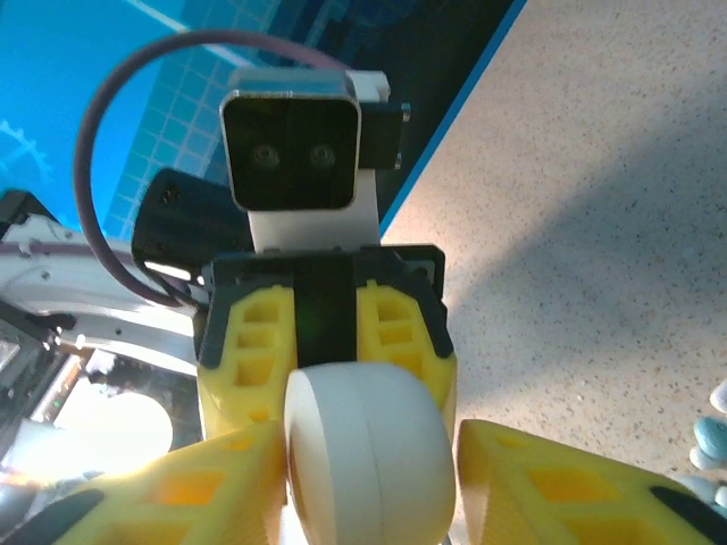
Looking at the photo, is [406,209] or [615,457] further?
[406,209]

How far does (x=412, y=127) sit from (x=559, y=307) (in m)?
0.477

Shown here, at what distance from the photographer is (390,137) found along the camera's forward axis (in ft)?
0.504

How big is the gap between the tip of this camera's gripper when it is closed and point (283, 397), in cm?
2.8

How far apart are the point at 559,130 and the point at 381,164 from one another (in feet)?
1.193

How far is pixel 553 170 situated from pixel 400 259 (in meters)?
0.334

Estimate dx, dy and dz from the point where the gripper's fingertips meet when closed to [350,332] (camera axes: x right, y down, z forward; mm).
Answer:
(-7, -15, 69)

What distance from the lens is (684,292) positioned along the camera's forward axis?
0.278m

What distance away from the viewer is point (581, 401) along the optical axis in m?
0.310

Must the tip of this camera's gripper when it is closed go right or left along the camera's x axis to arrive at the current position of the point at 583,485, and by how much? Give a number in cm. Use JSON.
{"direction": "right", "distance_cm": 3.3}

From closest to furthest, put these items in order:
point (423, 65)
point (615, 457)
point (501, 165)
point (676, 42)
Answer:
point (615, 457) → point (676, 42) → point (501, 165) → point (423, 65)

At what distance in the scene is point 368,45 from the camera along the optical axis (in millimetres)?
672

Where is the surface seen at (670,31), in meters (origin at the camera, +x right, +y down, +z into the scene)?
(0.257, -0.207, 0.371)

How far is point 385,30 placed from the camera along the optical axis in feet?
2.184

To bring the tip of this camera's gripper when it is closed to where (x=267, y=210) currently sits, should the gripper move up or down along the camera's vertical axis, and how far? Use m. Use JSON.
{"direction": "up", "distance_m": 0.058}

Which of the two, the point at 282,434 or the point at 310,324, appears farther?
the point at 310,324

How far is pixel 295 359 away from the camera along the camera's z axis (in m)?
0.129

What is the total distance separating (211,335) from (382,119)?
8.8 centimetres

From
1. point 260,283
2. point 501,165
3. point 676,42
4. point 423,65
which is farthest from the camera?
point 423,65

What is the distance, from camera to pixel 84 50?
1.989 feet

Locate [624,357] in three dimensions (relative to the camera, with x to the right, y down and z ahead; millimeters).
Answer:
(173, 54, 295)

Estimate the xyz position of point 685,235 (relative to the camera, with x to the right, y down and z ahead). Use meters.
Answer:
(0.212, -0.028, 0.291)

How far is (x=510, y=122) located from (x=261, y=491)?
55.1 centimetres

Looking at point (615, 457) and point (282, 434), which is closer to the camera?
point (282, 434)

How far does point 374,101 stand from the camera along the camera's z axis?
5.92 inches

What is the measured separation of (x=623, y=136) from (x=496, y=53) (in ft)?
1.115

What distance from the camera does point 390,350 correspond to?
126 mm
